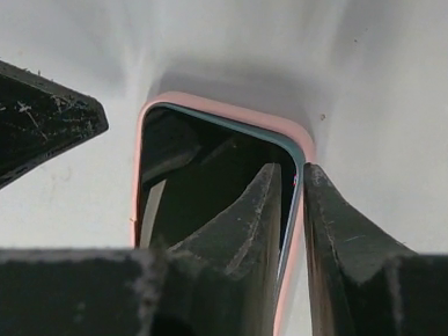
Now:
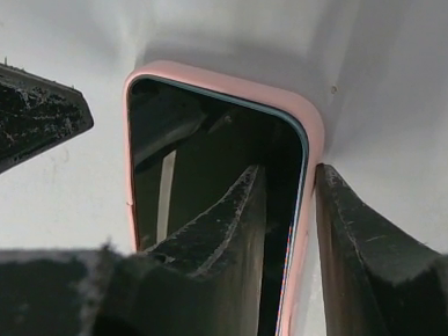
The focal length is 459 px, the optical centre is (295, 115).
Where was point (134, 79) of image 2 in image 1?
[152, 105]
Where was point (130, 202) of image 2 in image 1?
[133, 218]
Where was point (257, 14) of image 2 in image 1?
[261, 54]
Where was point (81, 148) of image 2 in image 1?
[85, 168]
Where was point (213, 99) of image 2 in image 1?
[217, 126]
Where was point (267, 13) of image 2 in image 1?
[270, 54]
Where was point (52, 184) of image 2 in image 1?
[50, 203]
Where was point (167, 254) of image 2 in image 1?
on the gripper
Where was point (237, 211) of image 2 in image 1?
on the gripper
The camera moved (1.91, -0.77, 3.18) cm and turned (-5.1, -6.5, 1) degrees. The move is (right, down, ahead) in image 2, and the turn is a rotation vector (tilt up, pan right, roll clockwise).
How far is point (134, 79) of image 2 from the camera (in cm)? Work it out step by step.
In image 1: (152, 105)
Lens distortion: small
Corrected for the turn = (152, 105) rotated by (5.1, 6.5, -1) degrees = (206, 67)
Disparity in x = 206 - 134 = 72 px
Pixels from centre = 206 - 295 = -89 px
Depth = (focal length · move right - pixels from centre · move ahead) / disparity = (459 · 1.91 - (-89) · 3.18) / 72 = (876.69 - (-283.02)) / 72 = 1159.71 / 72 = 16.1 cm
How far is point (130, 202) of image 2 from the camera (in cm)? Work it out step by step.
In image 1: (133, 218)
Lens distortion: small
Corrected for the turn = (133, 218) rotated by (5.1, 6.5, -1) degrees = (193, 175)
Disparity in x = 193 - 130 = 63 px
Pixels from centre = 193 - 295 = -102 px
Depth = (focal length · move right - pixels from centre · move ahead) / disparity = (459 · 1.91 - (-102) · 3.18) / 63 = (876.69 - (-324.36)) / 63 = 1201.05 / 63 = 19.1 cm
